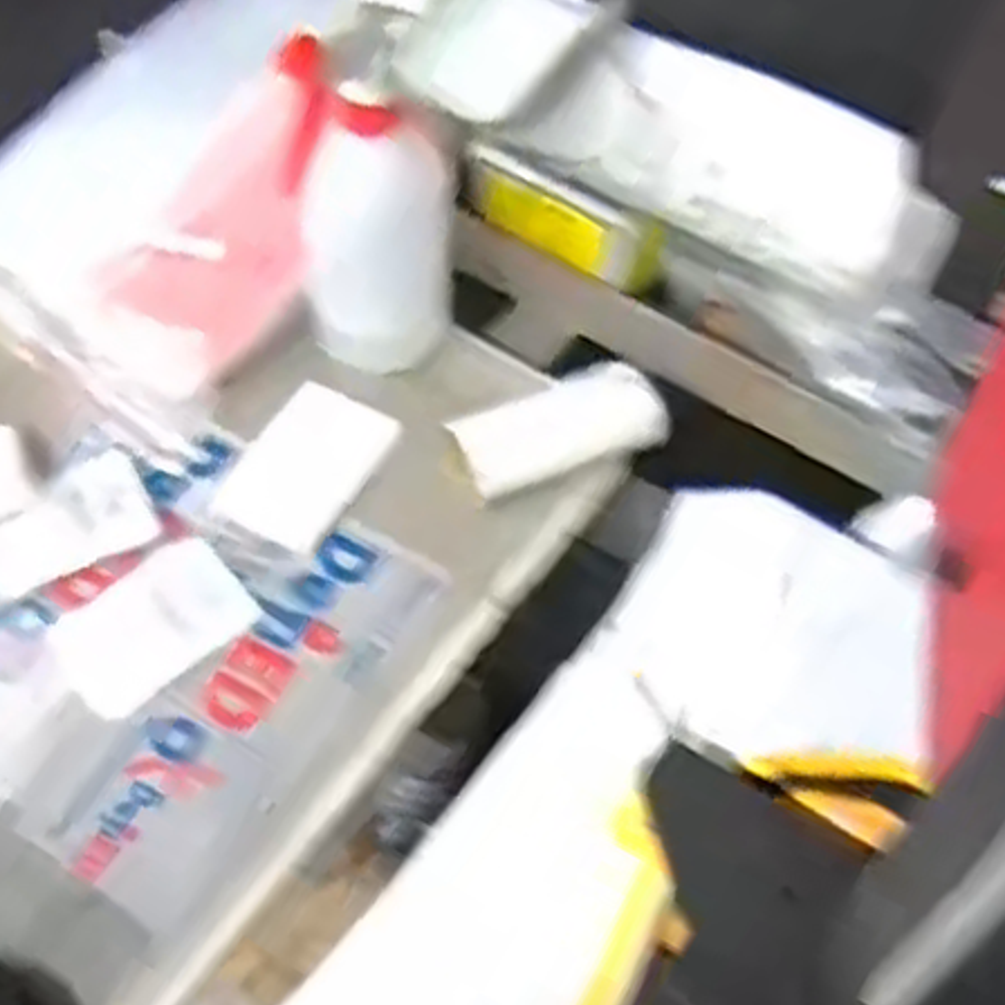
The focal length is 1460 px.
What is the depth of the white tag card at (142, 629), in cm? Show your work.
Opposite edges: (68, 689), (230, 570)
Actual span ≈ 10.1 cm
Span in the image = √((230 − 68)² + (689 − 570)²) = 201 px
Depth = focal length × actual span ÷ span in the image = 1460 × 10.1 ÷ 201 = 73.4 cm
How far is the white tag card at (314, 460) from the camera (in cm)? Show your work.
Opposite edges: (355, 400), (251, 539)
Actual span ≈ 9.2 cm
Span in the image = √((355 − 251)² + (539 − 400)²) = 174 px
Depth = focal length × actual span ÷ span in the image = 1460 × 9.2 ÷ 174 = 77.2 cm
